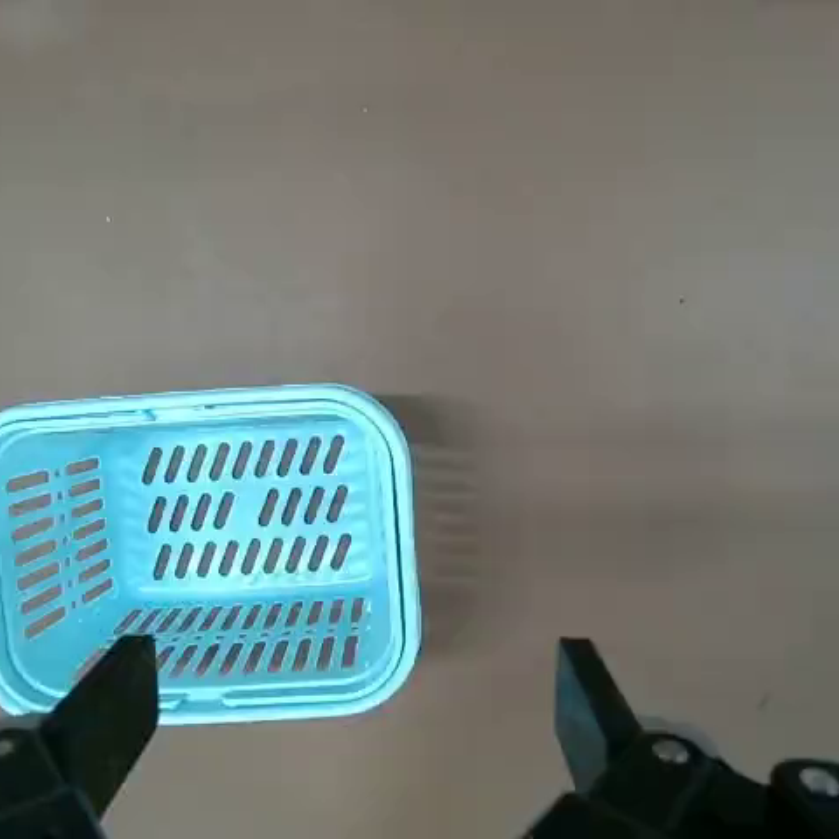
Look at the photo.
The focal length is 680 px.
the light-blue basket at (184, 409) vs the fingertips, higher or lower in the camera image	Higher
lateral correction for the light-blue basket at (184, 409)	Left
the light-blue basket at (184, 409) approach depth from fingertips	317 mm
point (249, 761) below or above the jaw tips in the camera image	Below
